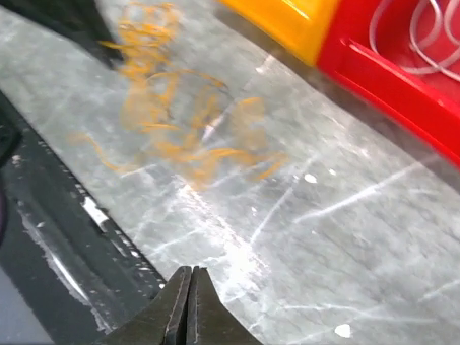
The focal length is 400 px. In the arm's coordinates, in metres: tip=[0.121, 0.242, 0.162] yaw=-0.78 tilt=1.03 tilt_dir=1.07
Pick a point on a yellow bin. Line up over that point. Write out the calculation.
Yellow bin: pixel (294, 13)
Going straight down, the gripper lands at: (289, 268)
Gap right in the image ~ 0.019 m
Gap up in the image ~ 0.160 m
Image right, in the arm's axes = (cos(yaw), sin(yaw)) = (cos(-0.78), sin(-0.78)) = (0.711, -0.703)
Image up, in the arm's axes = (-sin(yaw), cos(yaw)) = (0.703, 0.711)
Move = gap right * image right + gap up * image up = 0.019 * (0.711, -0.703) + 0.160 * (0.703, 0.711) = (0.126, 0.100) m
New position = tip + move = (0.121, 0.242) + (0.126, 0.100) = (0.247, 0.342) m
Distance to move = sqrt(0.126**2 + 0.100**2) = 0.161 m
Lined up before the move (within 0.02 m)? 0.161 >= 0.02, so no
